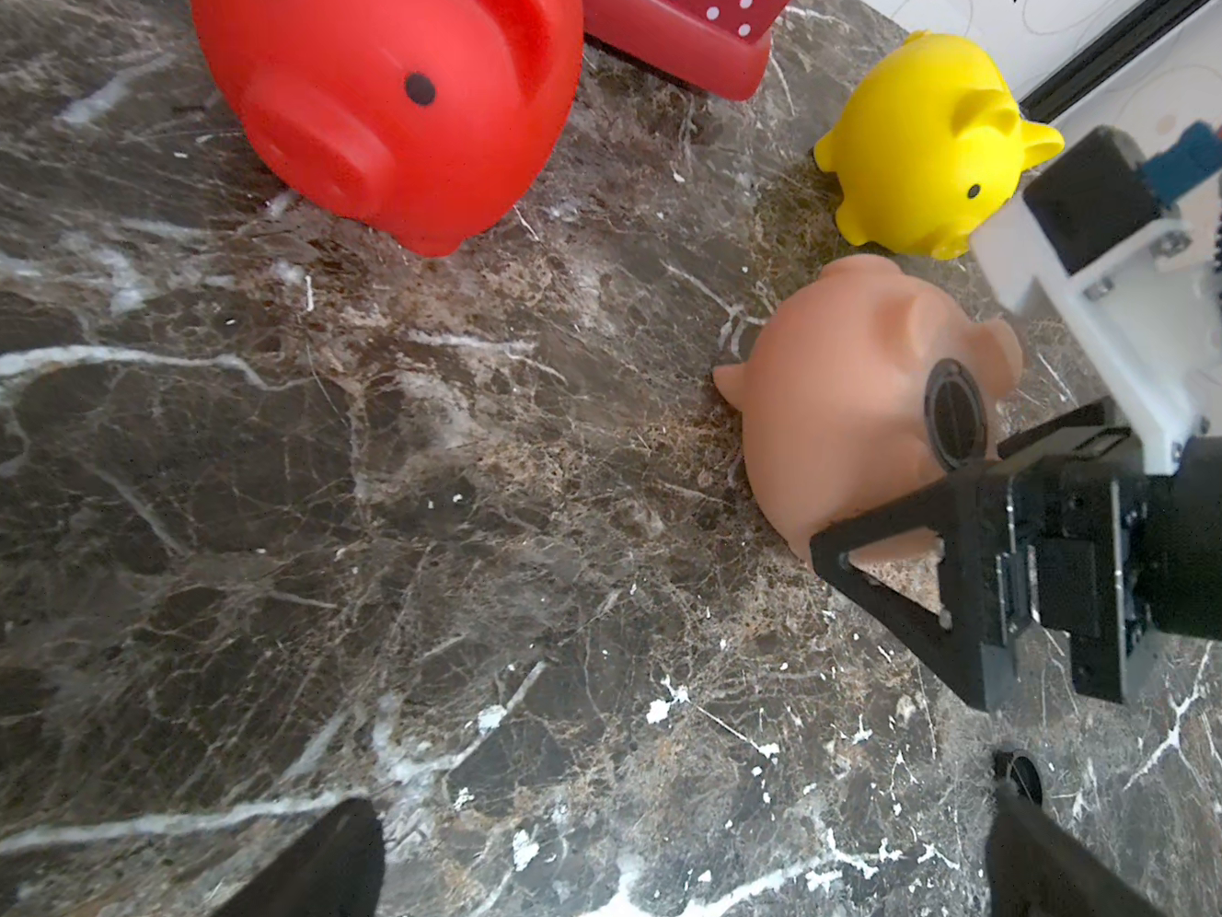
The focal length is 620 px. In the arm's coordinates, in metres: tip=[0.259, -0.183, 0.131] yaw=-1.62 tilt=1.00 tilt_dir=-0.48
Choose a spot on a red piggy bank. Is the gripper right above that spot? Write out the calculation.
Red piggy bank: pixel (391, 50)
Going straight down, the gripper lands at: (460, 801)
Error right in the picture ≈ -0.063 m
Error up in the picture ≈ 0.162 m
Picture right, in the arm's axes = (cos(yaw), sin(yaw)) = (cos(-1.62), sin(-1.62)) = (-0.049, -0.999)
Picture up, in the arm's axes = (-sin(yaw), cos(yaw)) = (0.999, -0.049)
Move = error right · picture right + error up · picture up = -0.063 · (-0.049, -0.999) + 0.162 · (0.999, -0.049) = (0.165, 0.055) m
New position = tip + move = (0.259, -0.183) + (0.165, 0.055) = (0.424, -0.128) m
Distance to move = √(0.165² + 0.055²) = 0.174 m
Lined up (within 0.02 m)? 0.174 ≥ 0.02, so no
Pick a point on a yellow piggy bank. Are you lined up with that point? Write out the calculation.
Yellow piggy bank: pixel (931, 145)
Going straight down, the gripper lands at: (460, 801)
Error right in the picture ≈ 0.194 m
Error up in the picture ≈ 0.306 m
Picture right, in the arm's axes = (cos(yaw), sin(yaw)) = (cos(-1.62), sin(-1.62)) = (-0.049, -0.999)
Picture up, in the arm's axes = (-sin(yaw), cos(yaw)) = (0.999, -0.049)
Move = error right · picture right + error up · picture up = 0.194 · (-0.049, -0.999) + 0.306 · (0.999, -0.049) = (0.296, -0.209) m
New position = tip + move = (0.259, -0.183) + (0.296, -0.209) = (0.555, -0.392) m
Distance to move = √(0.296² + (-0.209)²) = 0.362 m
Lined up (within 0.02 m)? 0.362 ≥ 0.02, so no
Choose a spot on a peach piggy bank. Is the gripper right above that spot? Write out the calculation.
Peach piggy bank: pixel (870, 383)
Going straight down, the gripper lands at: (460, 801)
Error right in the picture ≈ 0.111 m
Error up in the picture ≈ 0.133 m
Picture right, in the arm's axes = (cos(yaw), sin(yaw)) = (cos(-1.62), sin(-1.62)) = (-0.049, -0.999)
Picture up, in the arm's axes = (-sin(yaw), cos(yaw)) = (0.999, -0.049)
Move = error right · picture right + error up · picture up = 0.111 · (-0.049, -0.999) + 0.133 · (0.999, -0.049) = (0.127, -0.117) m
New position = tip + move = (0.259, -0.183) + (0.127, -0.117) = (0.386, -0.300) m
Distance to move = √(0.127² + (-0.117)²) = 0.173 m
Lined up (within 0.02 m)? 0.173 ≥ 0.02, so no
